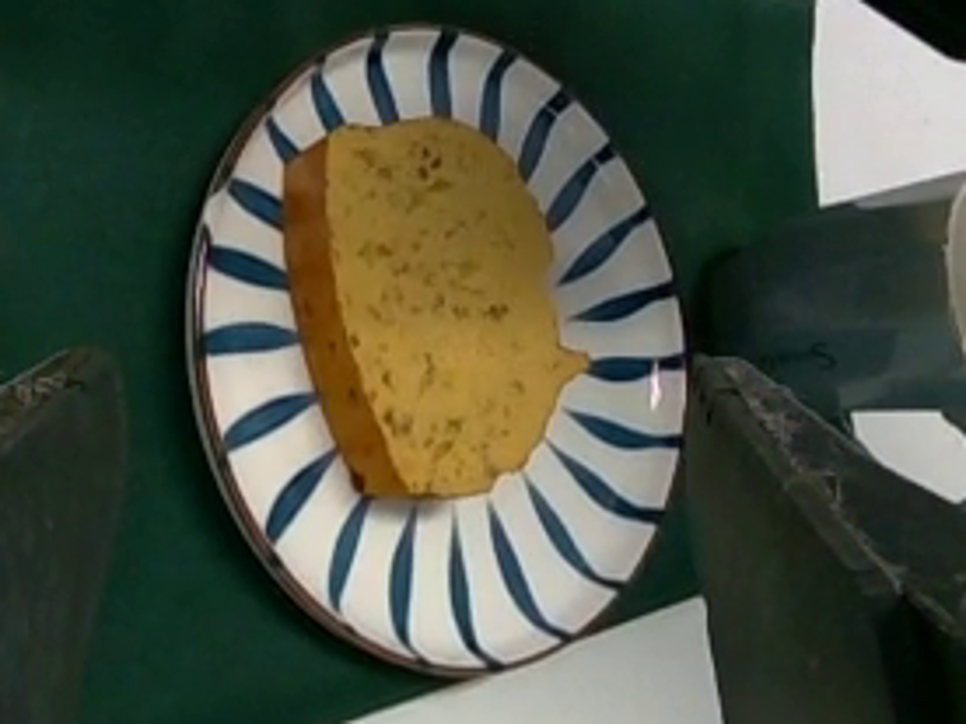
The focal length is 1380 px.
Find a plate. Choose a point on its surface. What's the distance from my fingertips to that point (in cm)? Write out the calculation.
Where the fingertips would meet: at (399, 385), depth ≈ 14.9 cm
Plate: at (456, 585), depth ≈ 42.1 cm
Forward = object depth - fingertip depth = 42.1 - 14.9 = 27.2 cm
Right of the fingertips ≈ 0.8 cm
Down from the fingertips ≈ 9.2 cm
Total distance = √(forward² + right² + down²) = √(27.2² + 0.8² + 9.2²) = 28.7 cm
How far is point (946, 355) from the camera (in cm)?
45.0
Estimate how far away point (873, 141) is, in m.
0.659
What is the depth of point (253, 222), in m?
0.392
